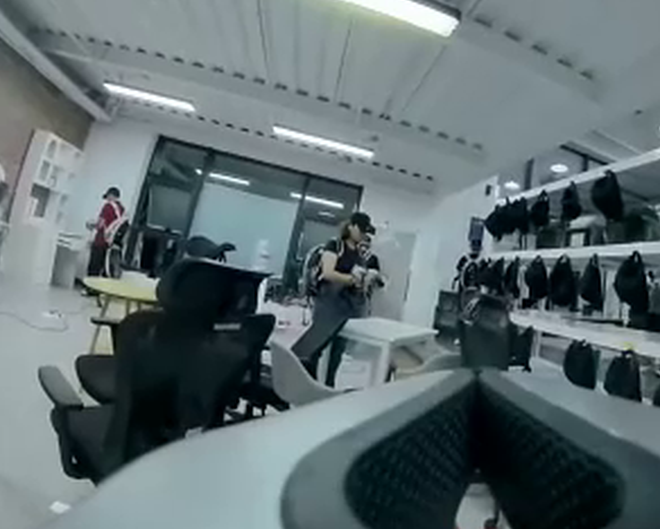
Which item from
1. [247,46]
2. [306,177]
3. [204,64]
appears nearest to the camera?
[247,46]

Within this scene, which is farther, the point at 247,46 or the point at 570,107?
the point at 247,46

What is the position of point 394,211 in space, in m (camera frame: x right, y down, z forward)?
(0.892, -0.753, 4.827)

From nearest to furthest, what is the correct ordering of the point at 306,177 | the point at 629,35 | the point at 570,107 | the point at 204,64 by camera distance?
the point at 629,35 < the point at 570,107 < the point at 204,64 < the point at 306,177

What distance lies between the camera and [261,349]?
1.248 meters

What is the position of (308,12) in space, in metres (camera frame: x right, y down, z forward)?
(-0.293, -1.833, 2.229)

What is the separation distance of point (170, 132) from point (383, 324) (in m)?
4.212

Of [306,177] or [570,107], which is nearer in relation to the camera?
[570,107]

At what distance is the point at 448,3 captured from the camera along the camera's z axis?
1.683 meters

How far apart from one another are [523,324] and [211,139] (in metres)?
4.607

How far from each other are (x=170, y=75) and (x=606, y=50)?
423.3 centimetres

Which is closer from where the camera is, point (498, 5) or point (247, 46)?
point (498, 5)

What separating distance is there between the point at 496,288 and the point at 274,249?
330.9 centimetres

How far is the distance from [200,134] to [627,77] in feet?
16.899

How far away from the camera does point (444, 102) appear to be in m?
2.944

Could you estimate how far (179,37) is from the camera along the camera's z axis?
3.016m

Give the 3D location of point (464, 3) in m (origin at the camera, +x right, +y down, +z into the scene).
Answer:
(0.718, -1.634, 1.630)

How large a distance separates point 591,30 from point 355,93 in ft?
7.691

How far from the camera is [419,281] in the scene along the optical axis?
189.42 inches

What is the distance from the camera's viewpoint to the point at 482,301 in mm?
1614

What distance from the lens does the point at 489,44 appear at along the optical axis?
1.742 metres

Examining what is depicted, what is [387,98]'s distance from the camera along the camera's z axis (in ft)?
10.490

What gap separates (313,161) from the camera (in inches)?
184.99
